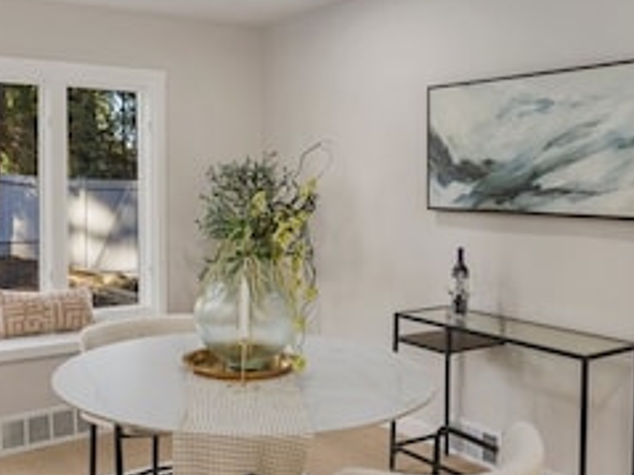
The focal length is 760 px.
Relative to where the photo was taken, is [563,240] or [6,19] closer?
[563,240]

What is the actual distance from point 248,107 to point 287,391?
10.3 ft

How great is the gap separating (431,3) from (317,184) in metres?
1.35

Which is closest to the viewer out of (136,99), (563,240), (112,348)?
(112,348)

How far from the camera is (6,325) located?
4.06 meters

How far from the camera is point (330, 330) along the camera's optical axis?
4645 mm

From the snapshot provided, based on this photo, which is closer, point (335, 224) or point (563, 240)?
point (563, 240)

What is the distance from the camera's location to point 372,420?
2.03 meters

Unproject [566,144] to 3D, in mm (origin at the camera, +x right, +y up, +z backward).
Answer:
(1030, 394, -3201)

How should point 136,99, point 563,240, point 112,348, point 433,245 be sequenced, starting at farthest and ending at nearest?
point 136,99 → point 433,245 → point 563,240 → point 112,348

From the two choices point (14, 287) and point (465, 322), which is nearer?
point (465, 322)

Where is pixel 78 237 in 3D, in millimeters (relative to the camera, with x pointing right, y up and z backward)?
(-1447, 9, -4542)

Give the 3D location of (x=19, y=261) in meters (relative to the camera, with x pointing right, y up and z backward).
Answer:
(-1.72, -0.13, -4.33)

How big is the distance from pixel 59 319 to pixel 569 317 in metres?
2.68

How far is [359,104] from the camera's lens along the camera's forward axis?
4.34 m

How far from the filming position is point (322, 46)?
15.0ft

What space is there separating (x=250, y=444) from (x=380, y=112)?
262 centimetres

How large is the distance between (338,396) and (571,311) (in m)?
1.48

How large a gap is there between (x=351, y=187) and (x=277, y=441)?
2638mm

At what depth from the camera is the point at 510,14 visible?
11.3ft

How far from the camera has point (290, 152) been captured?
4870 mm

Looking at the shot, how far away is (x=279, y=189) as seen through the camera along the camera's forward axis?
4.83 metres

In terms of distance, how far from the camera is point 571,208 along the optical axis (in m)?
3.20
